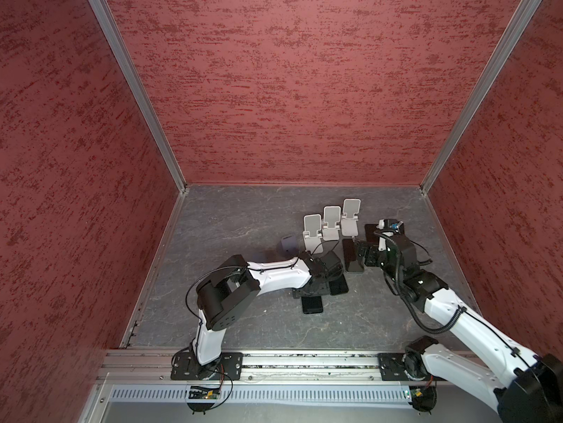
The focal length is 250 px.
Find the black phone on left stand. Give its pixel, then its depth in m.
(347, 257), 0.980 m
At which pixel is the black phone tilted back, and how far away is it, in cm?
(343, 287), 90.4 cm
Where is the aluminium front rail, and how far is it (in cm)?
(140, 365), 76.7 cm
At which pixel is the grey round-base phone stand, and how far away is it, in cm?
(289, 244), 95.5 cm
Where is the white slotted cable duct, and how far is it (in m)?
(369, 393), 0.718 m
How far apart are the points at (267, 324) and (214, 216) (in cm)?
51.4
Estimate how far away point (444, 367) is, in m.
0.58
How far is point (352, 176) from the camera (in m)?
1.23
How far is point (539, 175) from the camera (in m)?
0.70
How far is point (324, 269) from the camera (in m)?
0.71
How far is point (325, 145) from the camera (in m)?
1.08
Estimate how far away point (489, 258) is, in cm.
87.3
